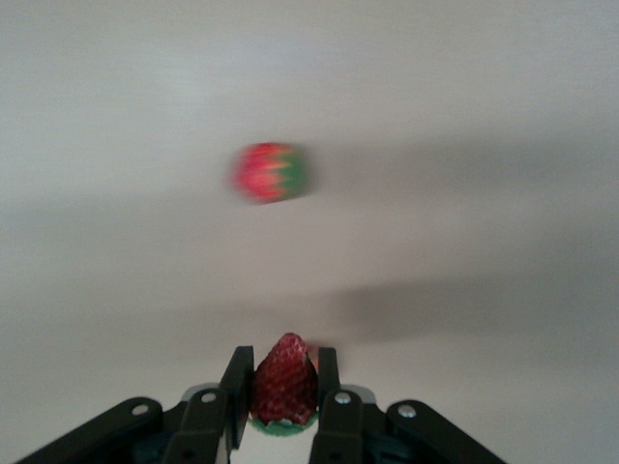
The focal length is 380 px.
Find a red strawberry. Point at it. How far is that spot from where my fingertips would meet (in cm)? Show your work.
Where the fingertips would meet: at (287, 369), depth ~ 16.4 cm
Red strawberry: at (284, 381), depth ~ 13.5 cm
Forward = object depth - fingertip depth = 13.5 - 16.4 = -2.9 cm
Right of the fingertips ~ 0.1 cm
Down from the fingertips ~ -0.6 cm
Distance = sqrt(forward**2 + right**2 + down**2) = sqrt((-2.9)**2 + 0.1**2 + (-0.6)**2) = 3.0 cm
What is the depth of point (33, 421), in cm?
27.8
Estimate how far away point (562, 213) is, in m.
0.198
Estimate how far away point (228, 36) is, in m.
0.189
